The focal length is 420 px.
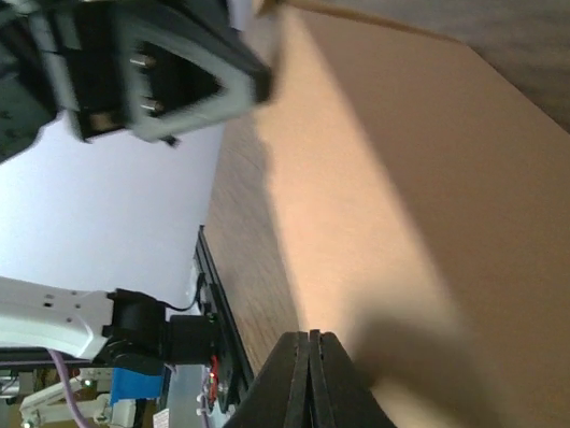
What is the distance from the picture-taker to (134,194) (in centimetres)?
76.8

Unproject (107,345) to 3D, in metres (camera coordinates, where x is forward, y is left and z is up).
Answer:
(0.479, 0.199, -0.148)

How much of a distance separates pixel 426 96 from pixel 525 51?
0.232 ft

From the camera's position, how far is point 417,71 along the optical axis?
148 mm

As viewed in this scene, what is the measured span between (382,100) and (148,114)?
0.129 m

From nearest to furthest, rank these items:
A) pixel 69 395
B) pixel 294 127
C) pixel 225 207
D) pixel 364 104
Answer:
1. pixel 364 104
2. pixel 294 127
3. pixel 69 395
4. pixel 225 207

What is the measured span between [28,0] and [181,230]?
606 mm

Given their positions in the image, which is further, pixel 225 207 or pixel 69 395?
pixel 225 207

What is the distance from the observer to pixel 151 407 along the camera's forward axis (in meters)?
1.264

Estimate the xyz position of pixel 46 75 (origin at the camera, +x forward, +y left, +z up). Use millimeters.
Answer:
(279, 157, 91)

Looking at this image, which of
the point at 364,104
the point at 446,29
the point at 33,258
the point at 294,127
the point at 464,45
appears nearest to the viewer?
the point at 364,104

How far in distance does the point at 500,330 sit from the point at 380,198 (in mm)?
36

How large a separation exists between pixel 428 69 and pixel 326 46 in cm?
4.1

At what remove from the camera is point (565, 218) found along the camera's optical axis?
100 millimetres

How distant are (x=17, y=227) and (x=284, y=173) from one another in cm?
73.6

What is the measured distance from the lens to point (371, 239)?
0.303 feet

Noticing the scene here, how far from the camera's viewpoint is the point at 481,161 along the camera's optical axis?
11.0 centimetres

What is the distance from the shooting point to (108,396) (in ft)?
4.417

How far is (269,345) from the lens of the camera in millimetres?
403

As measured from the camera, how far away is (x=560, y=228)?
0.096 m

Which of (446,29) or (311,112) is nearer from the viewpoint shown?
(311,112)

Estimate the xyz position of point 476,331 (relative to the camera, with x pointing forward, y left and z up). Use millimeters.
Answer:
(67, -31, -19)
